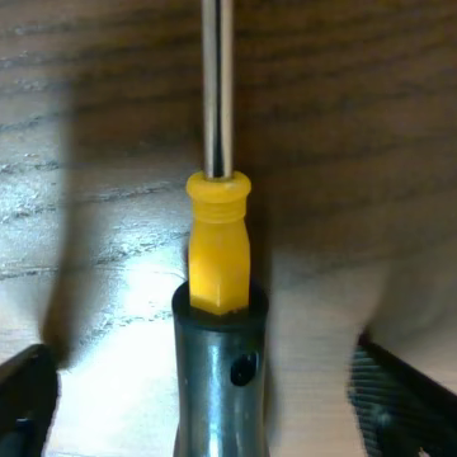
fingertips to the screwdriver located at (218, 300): 3 centimeters
